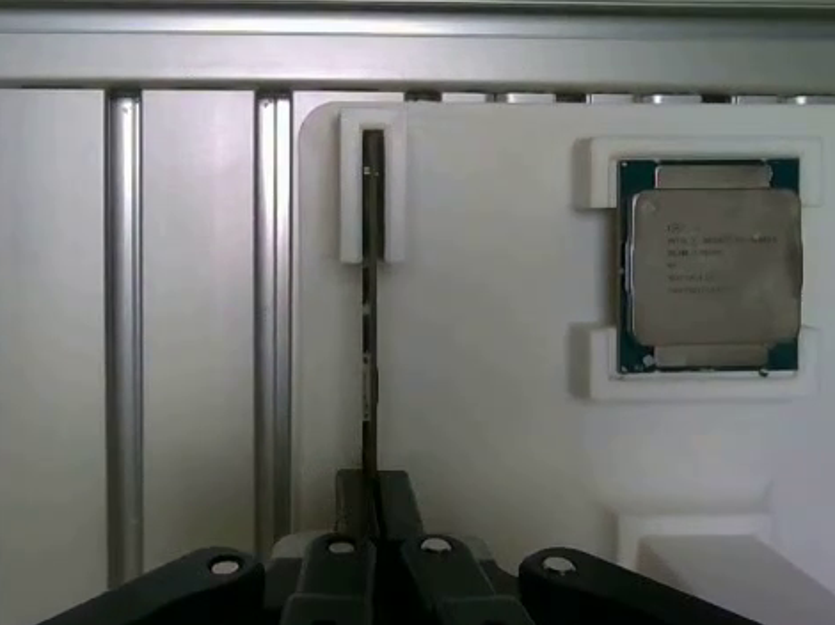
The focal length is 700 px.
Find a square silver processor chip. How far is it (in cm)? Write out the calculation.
Position in the image: (711, 253)
Endpoints: (626, 265), (802, 265)
Size in pixels = 802 - 626 = 176 px
Physical size ≈ 4.3 cm
Distance = focal length × physical size / size in pixels = 700 × 4.3 / 176 = 17.1 cm
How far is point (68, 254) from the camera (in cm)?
18.4
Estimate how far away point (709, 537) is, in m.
0.17
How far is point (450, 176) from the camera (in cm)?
17.7
